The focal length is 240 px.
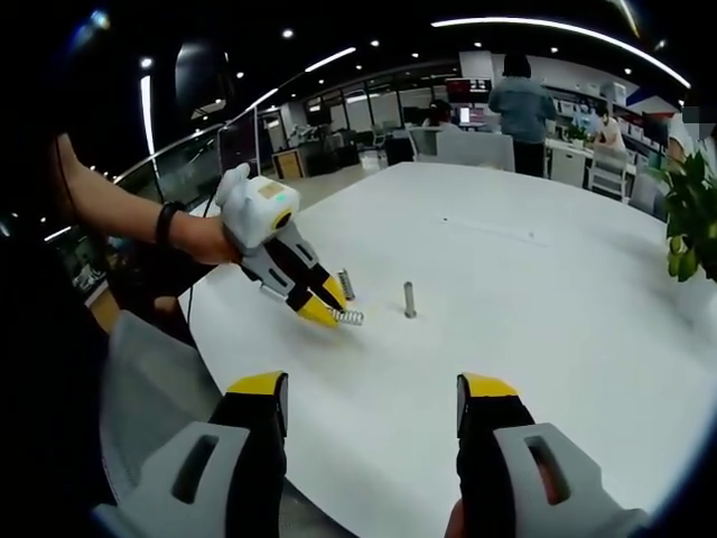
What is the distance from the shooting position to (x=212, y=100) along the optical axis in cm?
345.2

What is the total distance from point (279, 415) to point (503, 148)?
143.7 centimetres

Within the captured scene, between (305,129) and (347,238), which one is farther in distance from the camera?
(305,129)

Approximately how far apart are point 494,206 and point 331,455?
671 mm

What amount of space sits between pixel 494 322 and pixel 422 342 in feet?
0.35

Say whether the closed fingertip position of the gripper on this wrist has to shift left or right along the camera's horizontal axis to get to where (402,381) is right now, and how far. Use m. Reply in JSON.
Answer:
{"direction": "right", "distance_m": 0.037}

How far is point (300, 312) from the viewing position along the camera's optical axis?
0.26 metres

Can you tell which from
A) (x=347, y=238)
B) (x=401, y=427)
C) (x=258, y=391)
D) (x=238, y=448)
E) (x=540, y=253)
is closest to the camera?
(x=238, y=448)

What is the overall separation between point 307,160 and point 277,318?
5.11m

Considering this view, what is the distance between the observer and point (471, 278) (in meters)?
0.38

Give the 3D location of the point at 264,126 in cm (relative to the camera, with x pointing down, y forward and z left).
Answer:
(-381.3, 482.0, 264.7)

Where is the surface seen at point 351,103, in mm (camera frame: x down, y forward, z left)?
(-4302, 4854, 420)

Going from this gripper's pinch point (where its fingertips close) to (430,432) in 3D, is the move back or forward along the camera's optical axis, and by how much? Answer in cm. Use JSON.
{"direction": "forward", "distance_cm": 7.5}

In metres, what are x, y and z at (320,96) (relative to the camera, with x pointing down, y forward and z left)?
(-4.612, 4.826, 1.220)

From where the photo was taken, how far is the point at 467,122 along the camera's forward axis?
254.3 centimetres

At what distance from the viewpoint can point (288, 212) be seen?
0.717 ft

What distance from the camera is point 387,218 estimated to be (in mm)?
616

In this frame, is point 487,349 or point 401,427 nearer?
point 401,427

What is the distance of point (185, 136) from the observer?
12.413 feet

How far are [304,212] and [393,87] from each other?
18.425 ft

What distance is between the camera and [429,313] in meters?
0.34

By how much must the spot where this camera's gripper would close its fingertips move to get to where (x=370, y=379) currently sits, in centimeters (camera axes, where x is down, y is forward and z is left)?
(6.5, 14.2, 0.1)

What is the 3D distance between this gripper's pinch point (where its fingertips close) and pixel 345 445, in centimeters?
14.6

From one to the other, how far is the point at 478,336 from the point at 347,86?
646.7 centimetres

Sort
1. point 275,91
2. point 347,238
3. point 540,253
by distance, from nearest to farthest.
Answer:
point 540,253 < point 347,238 < point 275,91

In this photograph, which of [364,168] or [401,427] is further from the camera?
[364,168]

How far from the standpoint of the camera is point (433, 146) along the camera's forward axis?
48.95 inches
